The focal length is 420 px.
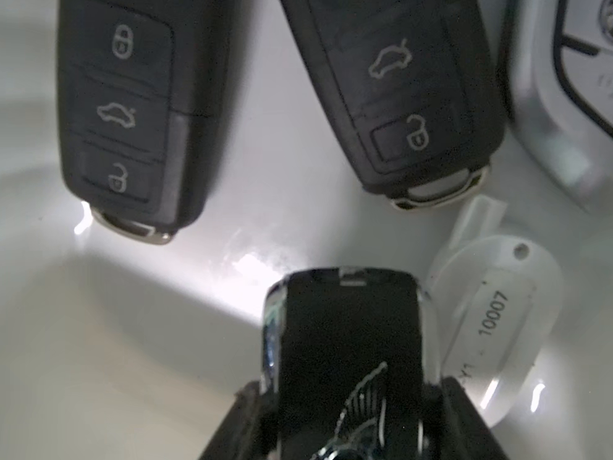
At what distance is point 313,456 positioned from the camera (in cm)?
8.7

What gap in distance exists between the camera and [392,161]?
0.096m

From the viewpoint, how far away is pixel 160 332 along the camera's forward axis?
0.451ft

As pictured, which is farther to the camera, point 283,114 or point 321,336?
point 283,114

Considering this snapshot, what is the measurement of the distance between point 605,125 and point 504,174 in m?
0.023

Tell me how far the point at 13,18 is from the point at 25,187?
0.133ft

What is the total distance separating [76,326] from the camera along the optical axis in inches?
5.46

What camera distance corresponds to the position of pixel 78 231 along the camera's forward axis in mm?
131

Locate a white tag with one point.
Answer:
[493,325]

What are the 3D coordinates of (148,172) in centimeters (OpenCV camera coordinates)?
(-3.9, -1.4, 10.8)

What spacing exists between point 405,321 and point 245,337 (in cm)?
6.2

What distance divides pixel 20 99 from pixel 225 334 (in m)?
0.081

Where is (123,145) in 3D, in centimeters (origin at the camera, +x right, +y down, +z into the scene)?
(-4.4, -2.0, 10.8)

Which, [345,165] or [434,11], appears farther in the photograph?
[345,165]

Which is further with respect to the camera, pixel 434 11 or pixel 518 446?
pixel 518 446

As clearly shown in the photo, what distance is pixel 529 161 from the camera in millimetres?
96

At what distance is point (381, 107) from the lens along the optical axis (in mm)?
92

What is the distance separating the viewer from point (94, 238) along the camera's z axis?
131mm
